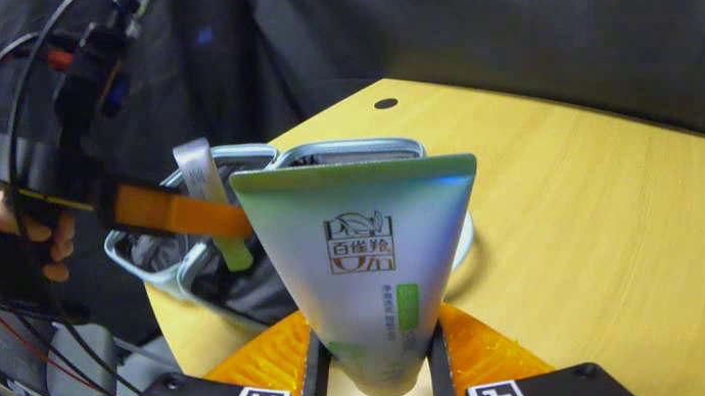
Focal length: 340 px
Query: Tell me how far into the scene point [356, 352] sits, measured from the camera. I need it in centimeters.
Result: Approximately 10.9cm
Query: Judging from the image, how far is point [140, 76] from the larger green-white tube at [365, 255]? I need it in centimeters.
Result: Approximately 112.2cm
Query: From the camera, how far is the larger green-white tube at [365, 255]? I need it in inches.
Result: Approximately 3.2in
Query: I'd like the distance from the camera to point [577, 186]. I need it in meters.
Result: Approximately 0.363m
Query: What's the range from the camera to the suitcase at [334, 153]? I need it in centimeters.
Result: Approximately 47.8cm
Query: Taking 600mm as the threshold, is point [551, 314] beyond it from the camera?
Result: No
